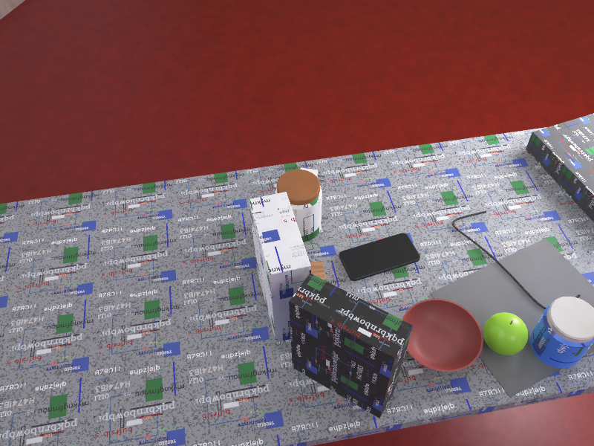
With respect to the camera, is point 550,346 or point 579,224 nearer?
point 550,346

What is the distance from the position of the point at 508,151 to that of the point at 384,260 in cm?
43.1

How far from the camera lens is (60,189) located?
2226 mm

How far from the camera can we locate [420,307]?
1015 millimetres

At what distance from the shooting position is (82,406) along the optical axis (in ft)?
3.094

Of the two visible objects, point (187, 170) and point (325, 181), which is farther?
point (187, 170)

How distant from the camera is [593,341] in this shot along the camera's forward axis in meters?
0.908

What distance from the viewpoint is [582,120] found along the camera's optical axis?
50.45 inches

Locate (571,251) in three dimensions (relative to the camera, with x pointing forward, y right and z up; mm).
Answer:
(1121, 529, -55)

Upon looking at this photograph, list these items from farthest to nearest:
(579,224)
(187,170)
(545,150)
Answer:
(187,170)
(545,150)
(579,224)

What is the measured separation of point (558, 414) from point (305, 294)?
3.864ft

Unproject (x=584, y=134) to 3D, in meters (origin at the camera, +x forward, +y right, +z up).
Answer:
(1.254, 0.621, 0.191)

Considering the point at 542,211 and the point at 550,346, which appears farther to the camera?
the point at 542,211

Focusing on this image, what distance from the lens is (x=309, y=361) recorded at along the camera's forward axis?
0.920 meters

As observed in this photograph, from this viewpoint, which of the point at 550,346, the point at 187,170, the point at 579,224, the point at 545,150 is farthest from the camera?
the point at 187,170

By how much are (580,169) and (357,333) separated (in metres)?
0.690

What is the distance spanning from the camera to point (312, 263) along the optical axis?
106.2cm

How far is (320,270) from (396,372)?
10.37 inches

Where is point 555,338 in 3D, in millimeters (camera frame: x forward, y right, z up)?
(914, 405, -181)

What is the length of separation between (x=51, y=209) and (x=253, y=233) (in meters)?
0.494

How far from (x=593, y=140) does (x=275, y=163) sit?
4.183 ft

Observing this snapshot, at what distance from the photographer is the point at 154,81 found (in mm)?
2642

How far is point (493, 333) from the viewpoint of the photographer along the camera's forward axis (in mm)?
953
